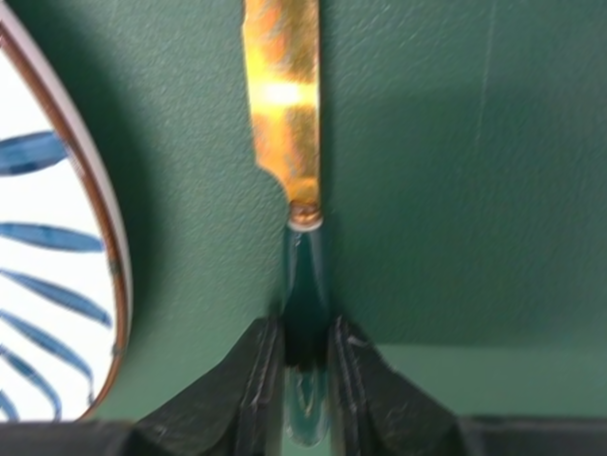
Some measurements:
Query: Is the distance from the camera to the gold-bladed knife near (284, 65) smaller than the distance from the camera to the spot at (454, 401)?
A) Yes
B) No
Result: A) Yes
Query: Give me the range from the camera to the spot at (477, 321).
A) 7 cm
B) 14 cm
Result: B) 14 cm
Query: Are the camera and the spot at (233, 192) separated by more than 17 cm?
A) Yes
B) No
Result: B) No
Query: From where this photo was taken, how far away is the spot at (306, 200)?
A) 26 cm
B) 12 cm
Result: B) 12 cm
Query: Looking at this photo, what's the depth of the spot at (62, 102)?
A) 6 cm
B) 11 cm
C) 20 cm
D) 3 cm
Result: B) 11 cm
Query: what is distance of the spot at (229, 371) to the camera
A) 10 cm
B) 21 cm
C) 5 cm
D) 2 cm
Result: A) 10 cm
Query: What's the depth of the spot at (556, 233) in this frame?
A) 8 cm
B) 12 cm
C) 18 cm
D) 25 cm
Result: B) 12 cm
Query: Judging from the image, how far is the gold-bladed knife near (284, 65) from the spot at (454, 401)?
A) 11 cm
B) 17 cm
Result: A) 11 cm
